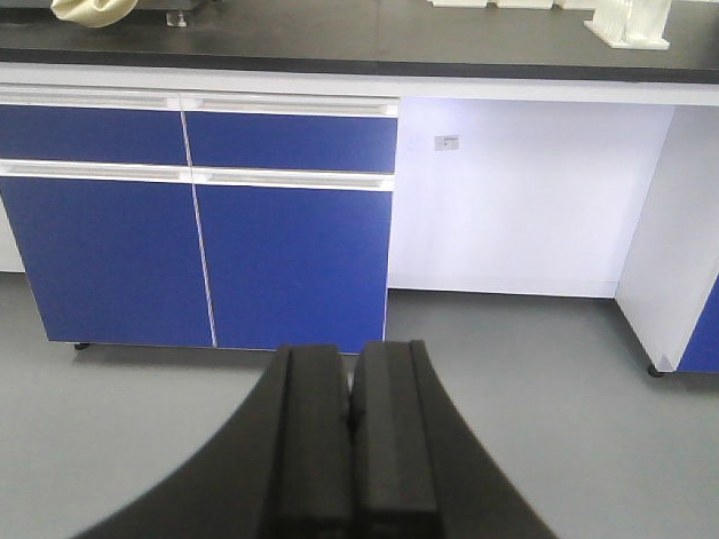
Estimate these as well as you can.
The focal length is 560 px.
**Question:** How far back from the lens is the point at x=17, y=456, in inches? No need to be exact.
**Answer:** about 45 in

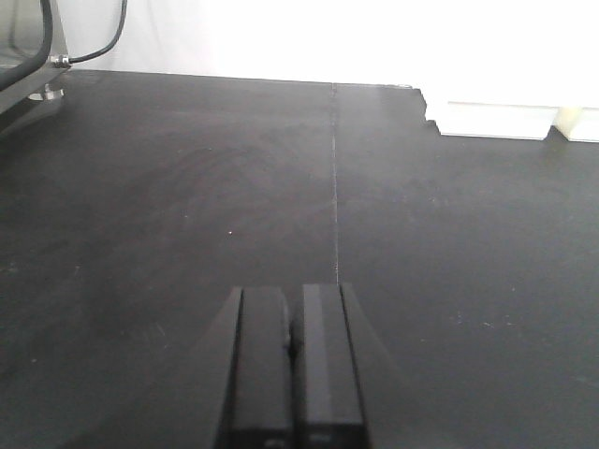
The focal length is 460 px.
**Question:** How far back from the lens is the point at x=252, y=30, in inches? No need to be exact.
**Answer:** about 30 in

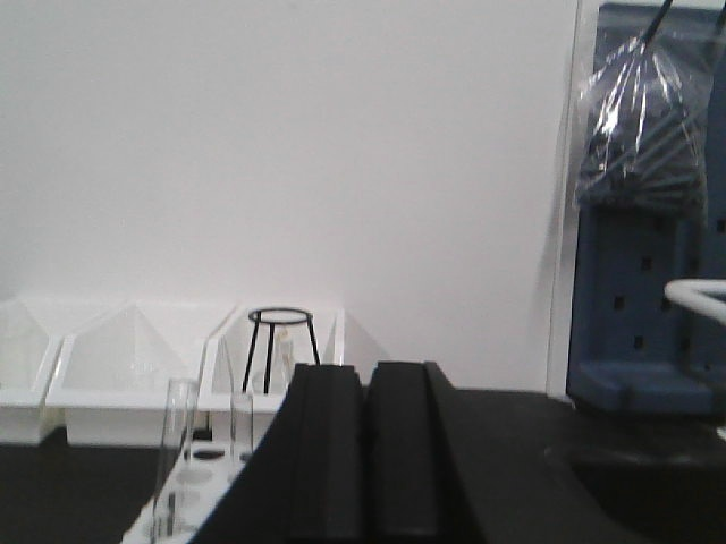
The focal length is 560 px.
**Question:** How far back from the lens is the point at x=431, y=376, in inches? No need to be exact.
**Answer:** about 4 in

